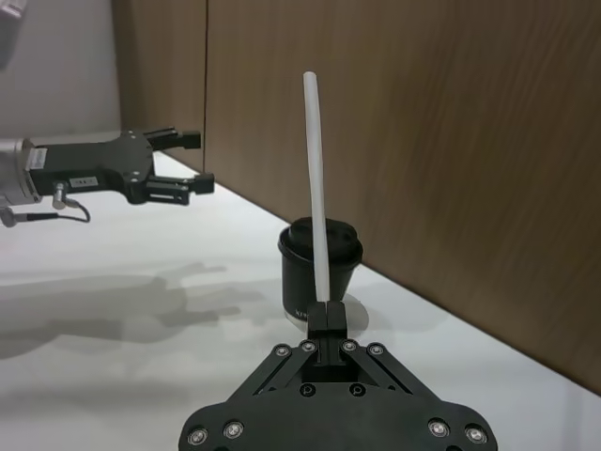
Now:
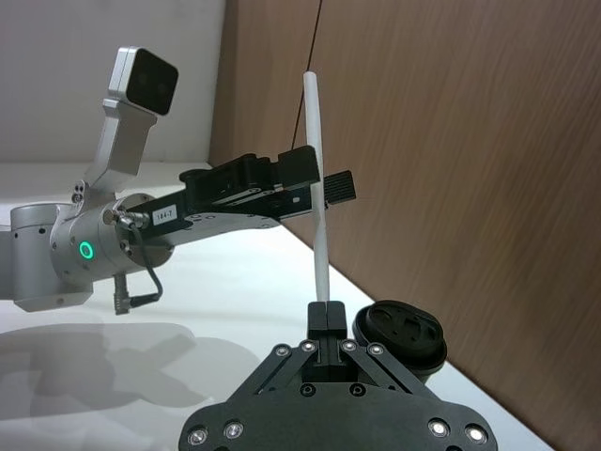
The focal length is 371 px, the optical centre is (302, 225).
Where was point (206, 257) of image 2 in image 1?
[135, 219]
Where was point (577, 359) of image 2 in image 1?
[468, 241]
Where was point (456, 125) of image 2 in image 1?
[350, 53]
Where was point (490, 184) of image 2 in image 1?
[385, 104]
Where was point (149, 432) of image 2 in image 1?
[102, 370]
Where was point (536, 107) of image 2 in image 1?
[412, 26]
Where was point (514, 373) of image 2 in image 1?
[425, 266]
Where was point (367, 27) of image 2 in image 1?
out of view
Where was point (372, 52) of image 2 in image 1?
out of view
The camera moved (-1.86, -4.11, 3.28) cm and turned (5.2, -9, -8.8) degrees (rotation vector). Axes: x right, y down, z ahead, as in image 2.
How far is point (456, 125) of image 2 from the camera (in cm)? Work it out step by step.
Match in image 1: (350, 53)
Lens distortion: small
With the camera's turn undone = (350, 53) rotated by (-5.2, 9, 8.8) degrees = (432, 100)
Parallax in y = 100 - 125 = -25 px
Pixels from centre = 100 - 225 = -125 px
Depth = (focal length * move down - pixels from centre * move ahead) / parallax = (371 * (-4.11) - (-125) * 3.28) / (-25) = (-1524.81 - (-410)) / (-25) = -1114.81 / (-25) = 44.6 cm
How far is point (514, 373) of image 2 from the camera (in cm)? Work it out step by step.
Match in image 1: (425, 266)
Lens distortion: small
With the camera's turn undone = (425, 266) rotated by (-5.2, 9, 8.8) degrees = (485, 329)
Parallax in y = 329 - 373 = -44 px
Pixels from centre = 329 - 225 = 104 px
Depth = (focal length * move down - pixels from centre * move ahead) / parallax = (371 * (-4.11) - 104 * 3.28) / (-44) = (-1524.81 - 341.12) / (-44) = -1865.93 / (-44) = 42.4 cm
